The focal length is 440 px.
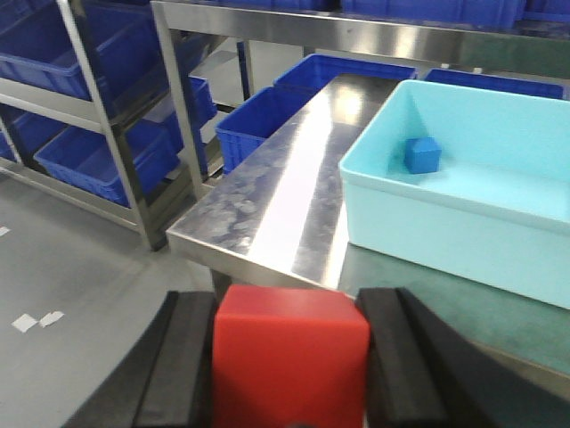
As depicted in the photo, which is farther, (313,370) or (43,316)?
(43,316)

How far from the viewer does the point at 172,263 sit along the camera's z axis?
1555 mm

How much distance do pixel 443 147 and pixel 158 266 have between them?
3.913 ft

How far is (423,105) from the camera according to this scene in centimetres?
58.9

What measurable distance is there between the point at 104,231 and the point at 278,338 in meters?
1.769

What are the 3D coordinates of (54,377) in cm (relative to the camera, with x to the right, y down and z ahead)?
(-63.5, 49.5, 122.5)

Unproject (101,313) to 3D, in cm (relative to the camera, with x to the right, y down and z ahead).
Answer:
(-57.6, 36.2, 139.7)

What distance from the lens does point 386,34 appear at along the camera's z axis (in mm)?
790

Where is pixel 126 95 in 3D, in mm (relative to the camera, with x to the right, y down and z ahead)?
(-471, -306, 1316)

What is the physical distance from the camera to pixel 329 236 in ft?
1.644

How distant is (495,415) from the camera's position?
63 millimetres

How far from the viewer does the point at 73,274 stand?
1.543m

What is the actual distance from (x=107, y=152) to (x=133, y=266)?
0.551m

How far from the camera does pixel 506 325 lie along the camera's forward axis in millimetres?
392

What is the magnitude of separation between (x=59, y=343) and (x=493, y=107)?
1320 millimetres

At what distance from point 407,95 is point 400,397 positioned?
0.558 meters

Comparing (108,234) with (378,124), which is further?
(108,234)

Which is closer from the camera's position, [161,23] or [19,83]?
[161,23]

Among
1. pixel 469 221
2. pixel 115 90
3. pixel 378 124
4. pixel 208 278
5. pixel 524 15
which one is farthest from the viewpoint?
pixel 115 90

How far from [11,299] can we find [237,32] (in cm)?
117.9

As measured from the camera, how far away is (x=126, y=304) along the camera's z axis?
142.0 centimetres

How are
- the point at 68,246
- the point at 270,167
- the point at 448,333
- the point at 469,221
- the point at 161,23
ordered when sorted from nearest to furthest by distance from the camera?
the point at 448,333 → the point at 469,221 → the point at 270,167 → the point at 161,23 → the point at 68,246

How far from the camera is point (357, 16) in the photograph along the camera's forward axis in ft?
2.741
